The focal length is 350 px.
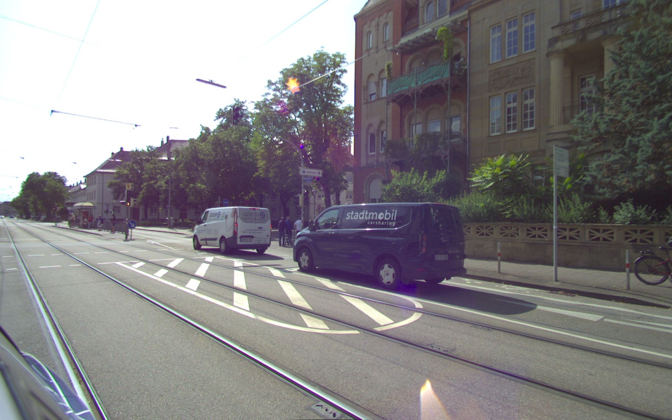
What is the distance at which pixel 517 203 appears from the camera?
1373 centimetres

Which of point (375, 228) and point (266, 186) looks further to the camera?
point (266, 186)

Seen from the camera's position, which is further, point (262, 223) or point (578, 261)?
point (262, 223)

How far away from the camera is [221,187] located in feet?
114

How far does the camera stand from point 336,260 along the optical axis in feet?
29.6

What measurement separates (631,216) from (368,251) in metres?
8.61

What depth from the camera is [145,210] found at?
69.3 m

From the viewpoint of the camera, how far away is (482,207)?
14.0m

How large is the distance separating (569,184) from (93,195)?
8252 cm

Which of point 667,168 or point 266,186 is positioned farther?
point 266,186

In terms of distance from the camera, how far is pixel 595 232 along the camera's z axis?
11.2 m

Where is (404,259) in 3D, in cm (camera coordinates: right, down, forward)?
(163, 109, 774)

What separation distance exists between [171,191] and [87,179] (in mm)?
37960

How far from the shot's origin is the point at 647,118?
1041 cm

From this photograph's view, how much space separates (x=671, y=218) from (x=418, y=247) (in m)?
8.80

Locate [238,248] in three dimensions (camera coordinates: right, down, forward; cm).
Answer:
(-363, 152, 1374)

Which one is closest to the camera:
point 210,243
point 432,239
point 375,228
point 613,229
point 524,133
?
point 432,239

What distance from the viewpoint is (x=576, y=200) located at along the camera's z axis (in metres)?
12.4

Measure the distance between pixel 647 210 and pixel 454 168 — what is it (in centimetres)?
981

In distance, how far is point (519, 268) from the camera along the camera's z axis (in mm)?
11568

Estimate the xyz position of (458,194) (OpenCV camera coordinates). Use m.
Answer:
(6.87, -0.75, 18.81)

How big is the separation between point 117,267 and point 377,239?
8.02m

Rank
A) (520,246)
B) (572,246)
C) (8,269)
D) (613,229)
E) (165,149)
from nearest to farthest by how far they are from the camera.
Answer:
(8,269) < (613,229) < (572,246) < (520,246) < (165,149)
